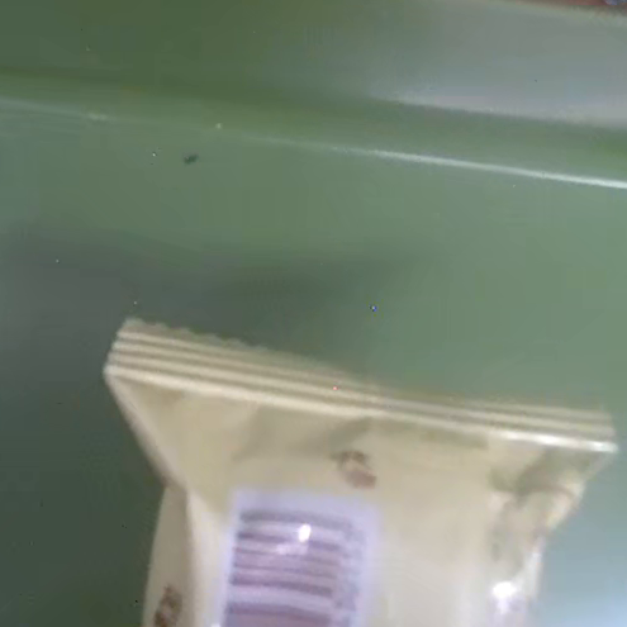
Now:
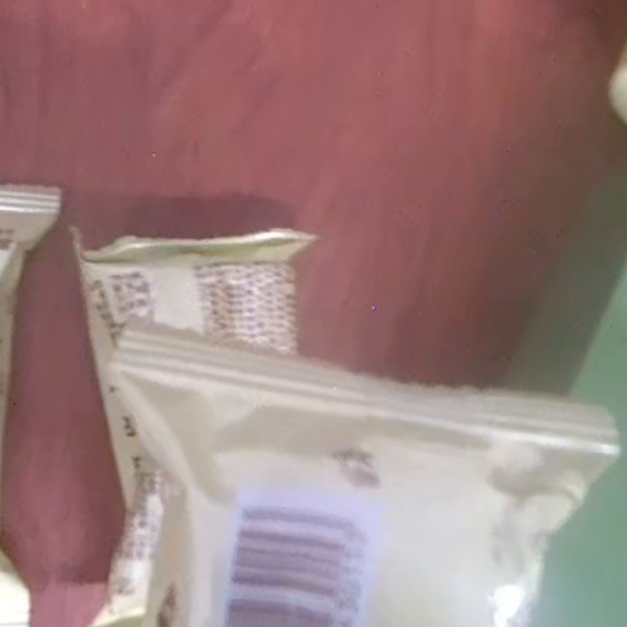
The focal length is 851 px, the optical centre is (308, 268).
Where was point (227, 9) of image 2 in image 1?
out of view
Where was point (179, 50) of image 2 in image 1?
out of view
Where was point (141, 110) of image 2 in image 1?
out of view
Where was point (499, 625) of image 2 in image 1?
moved
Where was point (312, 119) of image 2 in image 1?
out of view
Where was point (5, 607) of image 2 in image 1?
out of view
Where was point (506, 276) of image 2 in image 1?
out of view
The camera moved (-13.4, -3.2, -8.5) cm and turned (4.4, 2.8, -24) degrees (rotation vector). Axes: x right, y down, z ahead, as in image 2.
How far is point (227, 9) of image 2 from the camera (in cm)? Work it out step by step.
Same point in image 1: out of view, so can't triangulate
Depth: about 19.9 cm
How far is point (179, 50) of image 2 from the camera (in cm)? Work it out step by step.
Same point in image 1: out of view, so can't triangulate
Depth: about 19.6 cm
